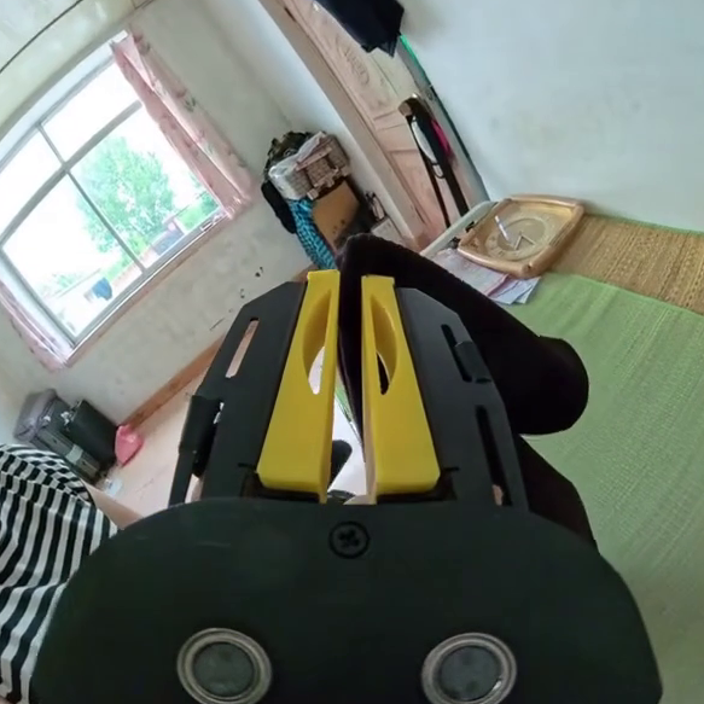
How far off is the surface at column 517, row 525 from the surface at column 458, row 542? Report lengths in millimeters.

11

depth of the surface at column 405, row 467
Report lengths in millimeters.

68

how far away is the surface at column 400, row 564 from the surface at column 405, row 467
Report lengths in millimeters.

21

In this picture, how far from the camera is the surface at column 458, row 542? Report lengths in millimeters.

51

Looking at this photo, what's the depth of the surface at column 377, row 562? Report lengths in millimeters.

49

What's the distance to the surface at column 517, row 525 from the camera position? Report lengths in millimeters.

52

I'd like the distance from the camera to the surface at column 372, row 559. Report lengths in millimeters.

50

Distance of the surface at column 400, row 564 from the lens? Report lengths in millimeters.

49

